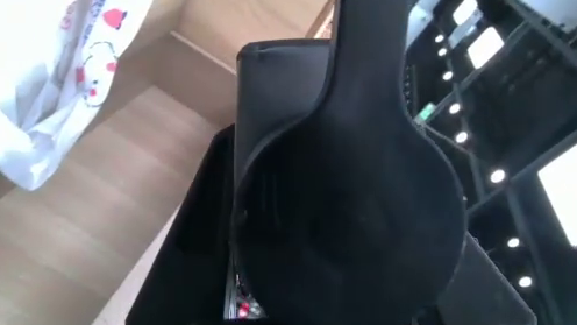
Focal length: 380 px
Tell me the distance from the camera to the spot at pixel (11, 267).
47.6 centimeters.

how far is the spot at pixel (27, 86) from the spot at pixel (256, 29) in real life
43.0 centimeters.

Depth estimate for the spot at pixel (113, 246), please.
56.9 centimeters.

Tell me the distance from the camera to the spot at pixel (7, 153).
37.1 centimeters.

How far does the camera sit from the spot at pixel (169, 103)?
83.6 centimeters.

